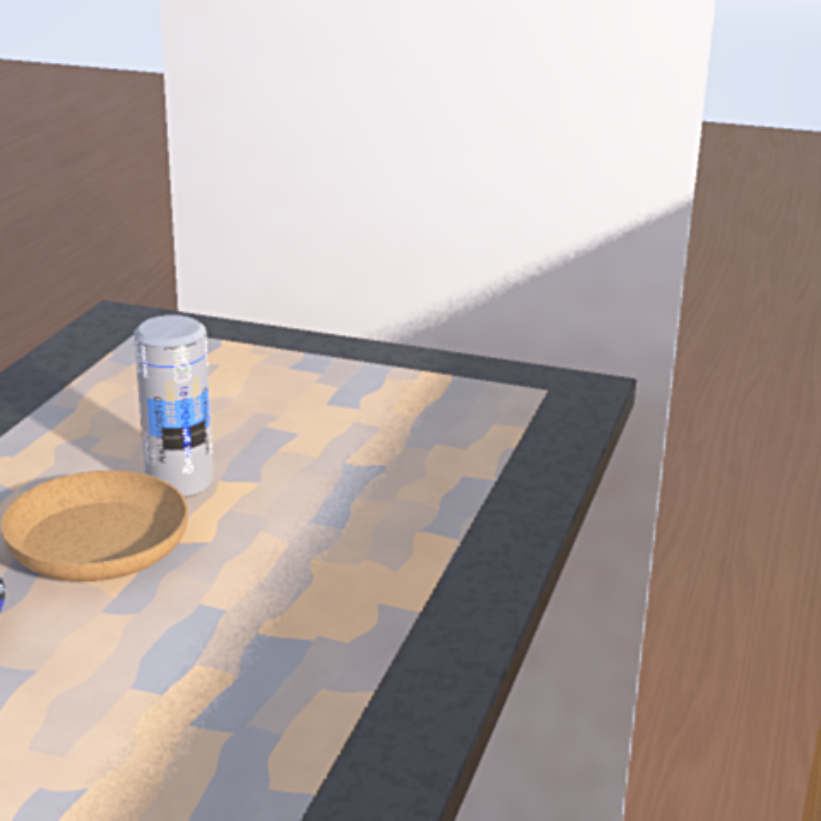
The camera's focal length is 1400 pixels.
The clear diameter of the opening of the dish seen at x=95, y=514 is 12.9 cm.
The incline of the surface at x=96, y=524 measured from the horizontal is 0 degrees.
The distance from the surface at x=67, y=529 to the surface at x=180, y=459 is 9.8 cm.
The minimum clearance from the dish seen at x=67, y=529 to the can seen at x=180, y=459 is 0.6 cm.
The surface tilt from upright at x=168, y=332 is 88 degrees.
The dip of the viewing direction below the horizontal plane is 26 degrees.
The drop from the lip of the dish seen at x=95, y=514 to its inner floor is 2.1 cm.
